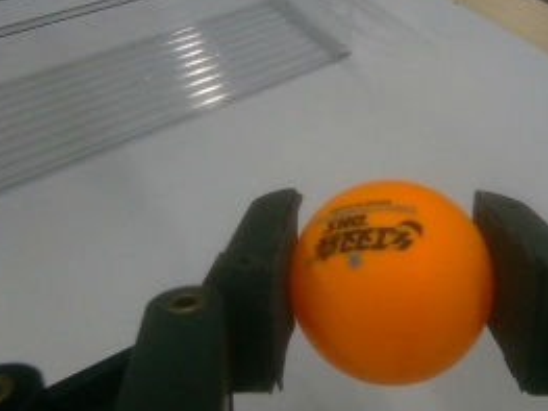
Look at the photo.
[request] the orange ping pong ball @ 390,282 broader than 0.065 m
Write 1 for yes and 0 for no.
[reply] 0
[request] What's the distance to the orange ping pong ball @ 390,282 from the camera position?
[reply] 0.072 m
